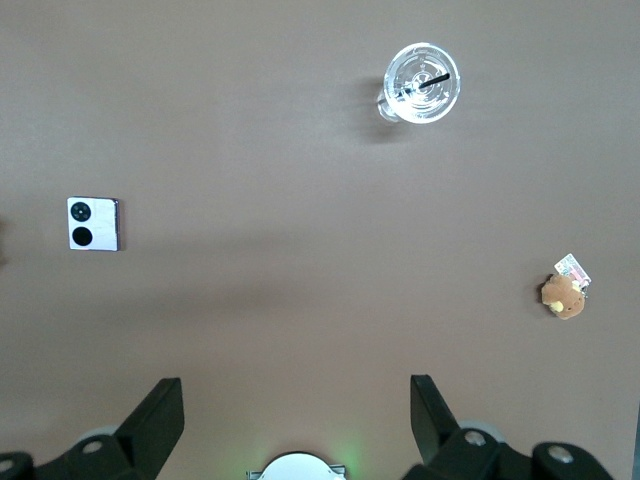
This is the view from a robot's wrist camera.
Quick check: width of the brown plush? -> About 7.3 cm
